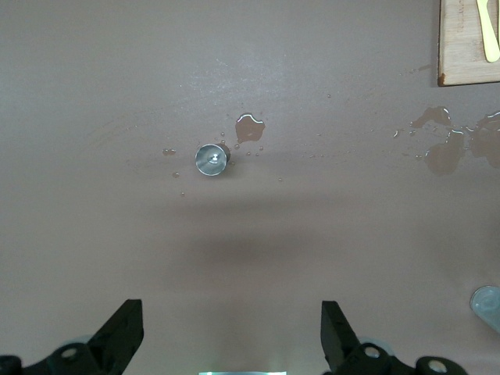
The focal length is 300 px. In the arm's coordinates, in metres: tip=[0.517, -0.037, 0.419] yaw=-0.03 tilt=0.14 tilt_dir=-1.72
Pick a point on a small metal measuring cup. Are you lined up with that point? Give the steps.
Small metal measuring cup: pixel (212, 160)
Spot straight below the gripper: (250, 172)
Offset right in the image ≈ -0.071 m
Offset up in the image ≈ 0.027 m
Image right, in the arm's axes = (cos(yaw), sin(yaw)) = (cos(-0.03), sin(-0.03)) = (1.000, -0.030)
Image up, in the arm's axes = (-sin(yaw), cos(yaw)) = (0.030, 1.000)
Move = offset right × image right + offset up × image up = -0.071 × (1.000, -0.030) + 0.027 × (0.030, 1.000) = (-0.070, 0.029) m
New position = tip + move = (0.517, -0.037) + (-0.070, 0.029) = (0.447, -0.008) m
Distance to move = √((-0.070)² + 0.029²) = 0.076 m
Lined up (within 0.02 m)? 0.076 ≥ 0.02, so no
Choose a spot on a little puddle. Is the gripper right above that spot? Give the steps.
Little puddle: pixel (251, 126)
Spot straight below the gripper: (250, 172)
Offset right in the image ≈ 0.002 m
Offset up in the image ≈ 0.086 m
Image right, in the arm's axes = (cos(yaw), sin(yaw)) = (cos(-0.03), sin(-0.03)) = (1.000, -0.030)
Image up, in the arm's axes = (-sin(yaw), cos(yaw)) = (0.030, 1.000)
Move = offset right × image right + offset up × image up = 0.002 × (1.000, -0.030) + 0.086 × (0.030, 1.000) = (0.005, 0.086) m
New position = tip + move = (0.517, -0.037) + (0.005, 0.086) = (0.522, 0.049) m
Distance to move = √(0.005² + 0.086²) = 0.086 m
Lined up (within 0.02 m)? 0.086 ≥ 0.02, so no
